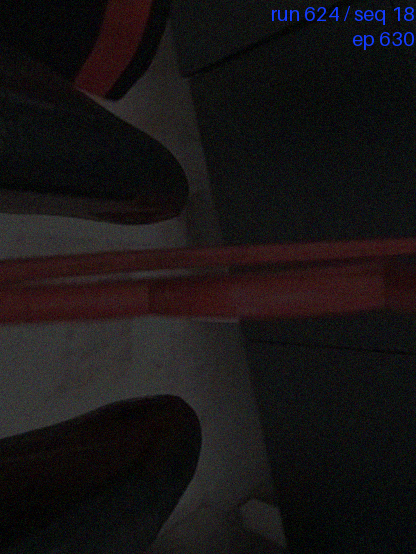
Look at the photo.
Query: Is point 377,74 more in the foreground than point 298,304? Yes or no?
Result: No
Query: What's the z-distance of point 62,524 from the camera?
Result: 63 millimeters
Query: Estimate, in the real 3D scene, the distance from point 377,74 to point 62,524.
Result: 594 millimeters
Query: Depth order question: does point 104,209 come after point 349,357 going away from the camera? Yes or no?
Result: No
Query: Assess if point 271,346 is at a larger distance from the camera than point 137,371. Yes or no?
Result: No
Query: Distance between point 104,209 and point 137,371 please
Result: 947 millimeters
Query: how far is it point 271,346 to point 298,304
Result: 737 millimeters
